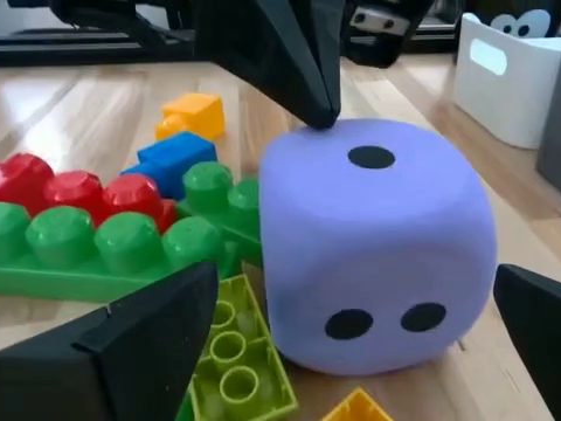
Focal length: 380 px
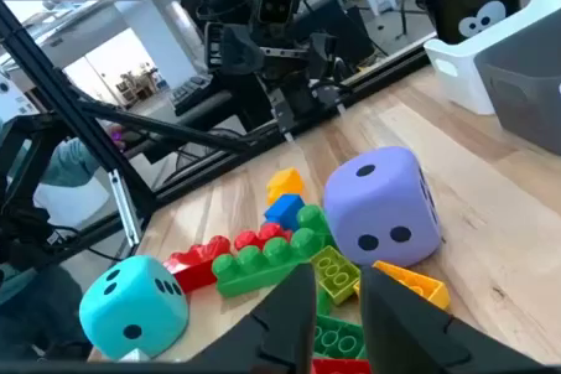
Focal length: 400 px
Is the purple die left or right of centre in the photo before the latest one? Right
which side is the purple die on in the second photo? Right
